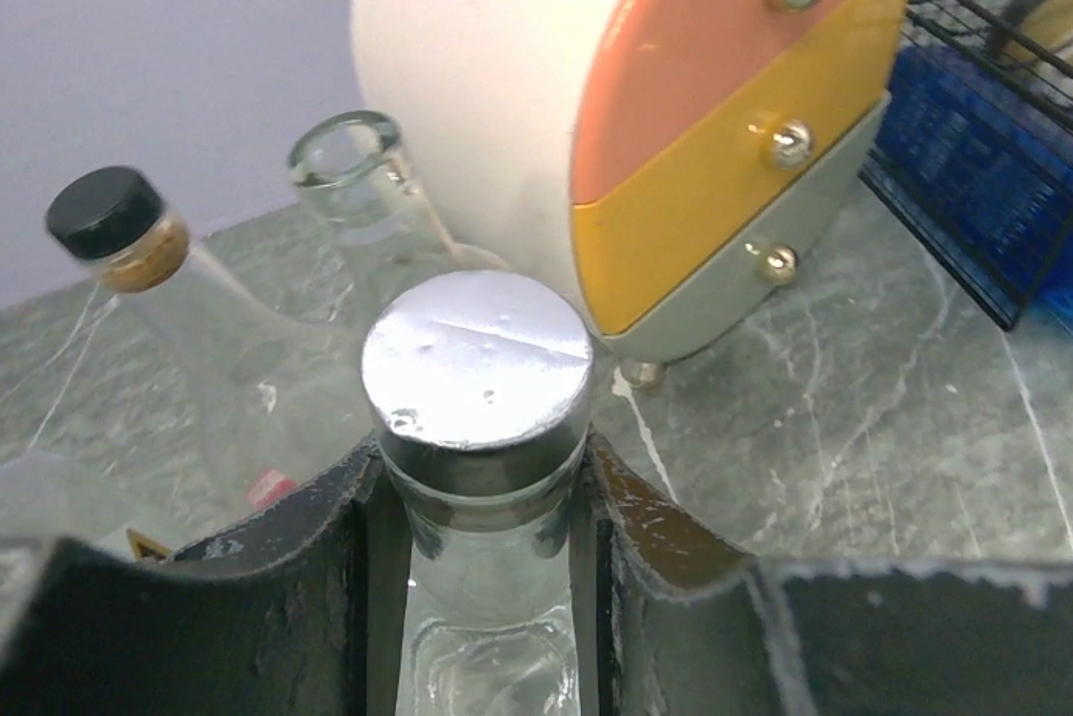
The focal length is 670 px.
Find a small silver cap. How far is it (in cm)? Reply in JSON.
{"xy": [479, 354], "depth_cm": 9.3}
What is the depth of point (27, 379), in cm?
53.1
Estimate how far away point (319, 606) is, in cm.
6.9
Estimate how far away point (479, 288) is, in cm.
10.0
